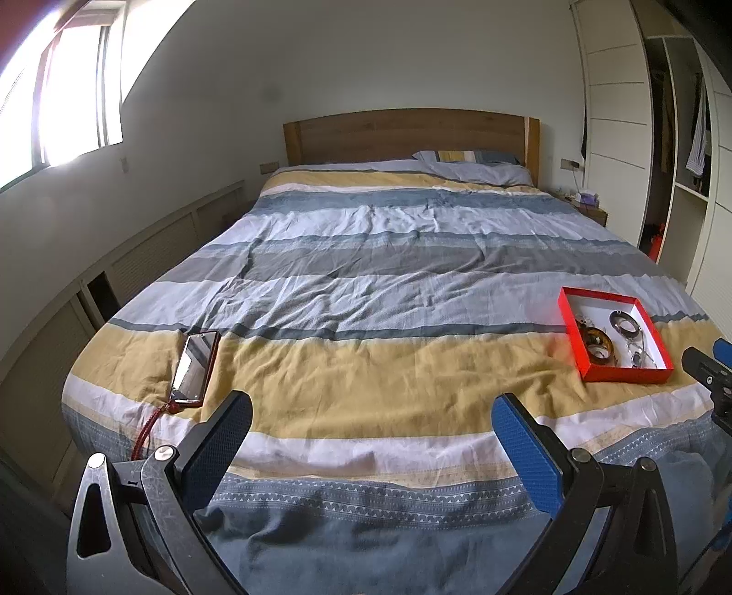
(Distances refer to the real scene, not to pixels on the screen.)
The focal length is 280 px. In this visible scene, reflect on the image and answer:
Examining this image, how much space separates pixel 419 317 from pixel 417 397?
176 mm

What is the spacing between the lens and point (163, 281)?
661mm

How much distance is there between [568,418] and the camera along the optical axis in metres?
0.28

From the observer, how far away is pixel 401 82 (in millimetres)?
1477

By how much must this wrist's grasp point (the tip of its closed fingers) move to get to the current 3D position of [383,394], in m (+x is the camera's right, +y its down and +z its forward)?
(0.015, 0.070, 0.212)

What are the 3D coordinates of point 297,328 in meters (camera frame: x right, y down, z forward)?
(-0.126, 0.030, 0.470)

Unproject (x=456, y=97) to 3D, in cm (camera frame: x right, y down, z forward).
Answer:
(59.3, -149.8, 149.1)

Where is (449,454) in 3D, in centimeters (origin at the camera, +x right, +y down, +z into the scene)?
(8.1, 14.9, 26.0)

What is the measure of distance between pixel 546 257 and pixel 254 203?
7.180 feet

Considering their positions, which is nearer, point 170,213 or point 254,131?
point 170,213

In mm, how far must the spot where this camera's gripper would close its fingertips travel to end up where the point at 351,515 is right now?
178

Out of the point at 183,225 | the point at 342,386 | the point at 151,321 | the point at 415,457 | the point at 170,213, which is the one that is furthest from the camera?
the point at 183,225

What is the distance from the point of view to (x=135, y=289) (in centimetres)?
106.2

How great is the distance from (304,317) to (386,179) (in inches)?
48.50

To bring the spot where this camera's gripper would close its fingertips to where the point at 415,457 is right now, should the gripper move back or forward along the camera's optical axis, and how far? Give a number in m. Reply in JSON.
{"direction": "forward", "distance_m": 0.132}

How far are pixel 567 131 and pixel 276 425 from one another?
2525mm

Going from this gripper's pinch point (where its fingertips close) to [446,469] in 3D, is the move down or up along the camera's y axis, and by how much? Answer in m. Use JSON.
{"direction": "down", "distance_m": 0.124}

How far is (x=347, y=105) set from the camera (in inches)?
63.36

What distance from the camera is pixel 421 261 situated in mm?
647

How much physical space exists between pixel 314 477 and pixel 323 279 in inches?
16.71

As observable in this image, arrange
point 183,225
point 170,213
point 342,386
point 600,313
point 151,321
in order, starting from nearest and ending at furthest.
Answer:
point 342,386, point 600,313, point 151,321, point 170,213, point 183,225

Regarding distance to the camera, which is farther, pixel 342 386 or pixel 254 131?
pixel 254 131

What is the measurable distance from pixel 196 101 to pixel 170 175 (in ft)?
1.90

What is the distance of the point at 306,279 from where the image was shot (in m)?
0.60

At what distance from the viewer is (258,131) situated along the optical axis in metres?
1.73

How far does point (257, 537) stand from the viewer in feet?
0.62

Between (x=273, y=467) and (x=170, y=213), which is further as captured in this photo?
(x=170, y=213)
